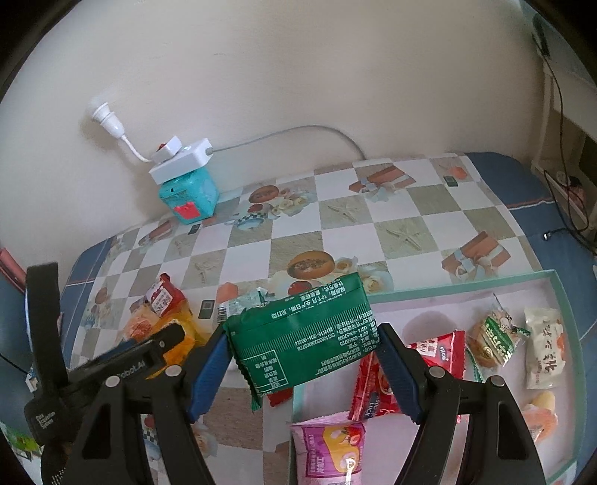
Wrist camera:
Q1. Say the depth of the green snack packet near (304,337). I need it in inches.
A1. about 3.9 inches

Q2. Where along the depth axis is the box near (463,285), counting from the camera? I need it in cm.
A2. about 16.9 centimetres

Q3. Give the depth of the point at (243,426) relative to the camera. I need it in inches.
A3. about 6.5 inches

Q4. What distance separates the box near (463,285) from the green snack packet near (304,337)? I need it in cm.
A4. about 16.0 centimetres

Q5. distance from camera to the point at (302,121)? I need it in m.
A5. about 0.315 metres

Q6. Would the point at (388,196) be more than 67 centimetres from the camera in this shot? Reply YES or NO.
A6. NO

